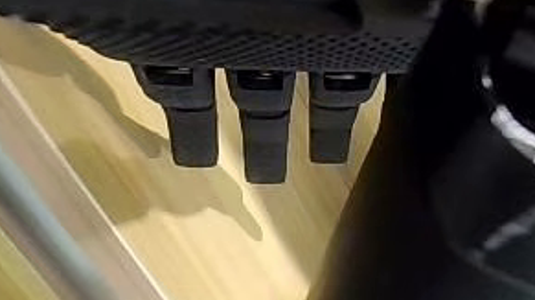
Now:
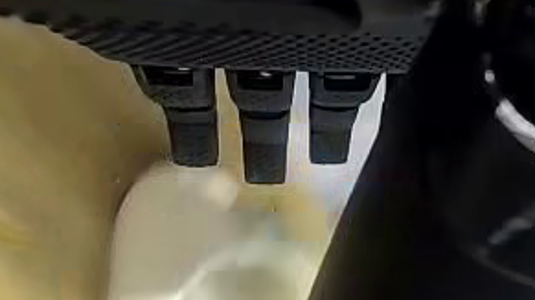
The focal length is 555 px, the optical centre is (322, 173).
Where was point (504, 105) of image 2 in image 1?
on the gripper
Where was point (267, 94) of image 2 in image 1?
on the gripper
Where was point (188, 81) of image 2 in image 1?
on the gripper
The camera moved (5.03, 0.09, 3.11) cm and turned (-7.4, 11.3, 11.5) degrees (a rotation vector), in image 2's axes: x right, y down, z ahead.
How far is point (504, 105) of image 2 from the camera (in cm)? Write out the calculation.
In image 1: it moves with the camera, so can't triangulate
Estimated depth ≈ 5.0 cm
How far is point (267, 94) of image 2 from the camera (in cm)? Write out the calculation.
In image 1: it moves with the camera, so can't triangulate
Estimated depth ≈ 14.0 cm
